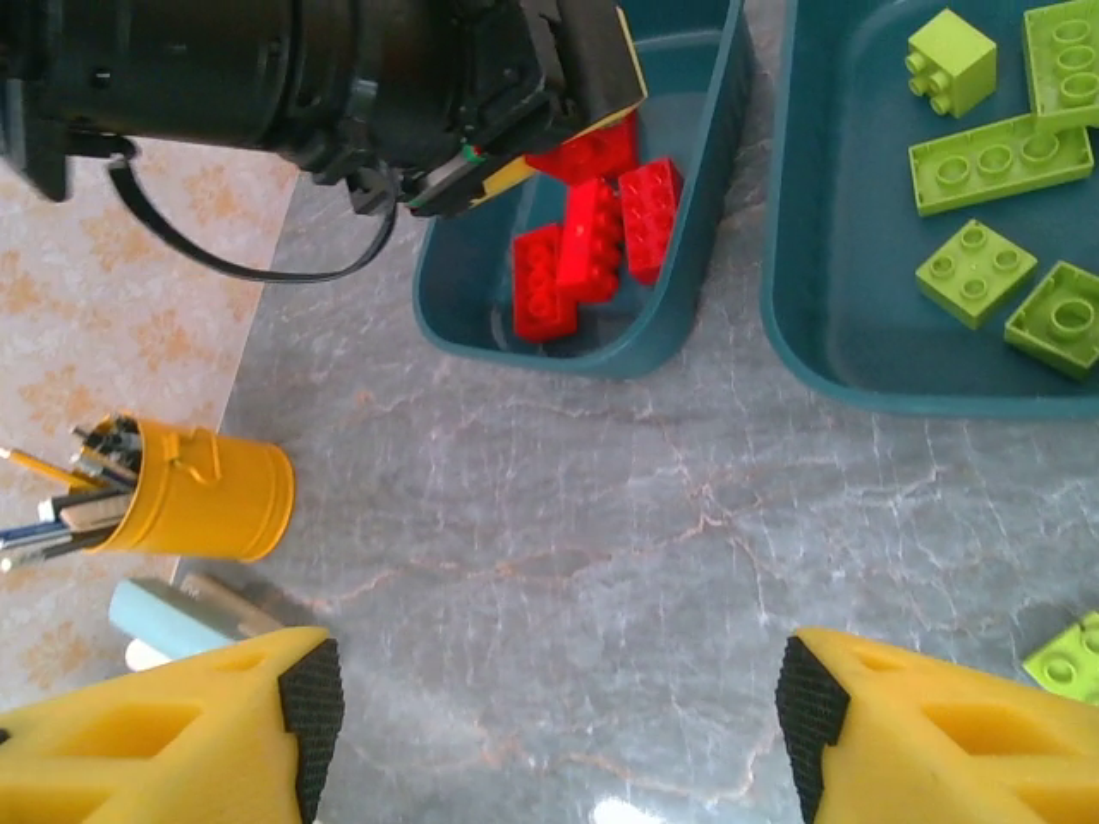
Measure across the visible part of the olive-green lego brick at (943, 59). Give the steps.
Actual size ≈ 4.3 cm
Endpoints: (915, 35), (986, 95)
Size in the image = √((986 − 915)² + (95 − 35)²) = 93 px
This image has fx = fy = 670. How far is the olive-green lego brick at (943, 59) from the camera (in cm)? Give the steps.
Distance = focal length × actual size ÷ size in the image = 670 × 4.3 ÷ 93 = 31.0 cm
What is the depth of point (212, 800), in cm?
6.1
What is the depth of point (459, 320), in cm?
41.0
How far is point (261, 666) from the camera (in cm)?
7.6
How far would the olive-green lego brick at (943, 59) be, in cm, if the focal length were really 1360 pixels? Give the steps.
Distance = focal length × actual size ÷ size in the image = 1360 × 4.3 ÷ 93 = 62.9 cm
